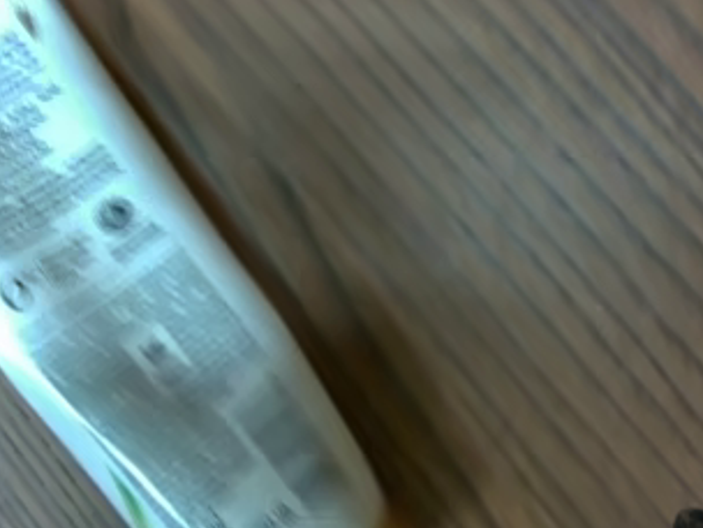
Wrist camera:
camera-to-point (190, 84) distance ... 18.3 cm
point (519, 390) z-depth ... 19.4 cm
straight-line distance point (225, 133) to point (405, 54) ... 4.8 cm
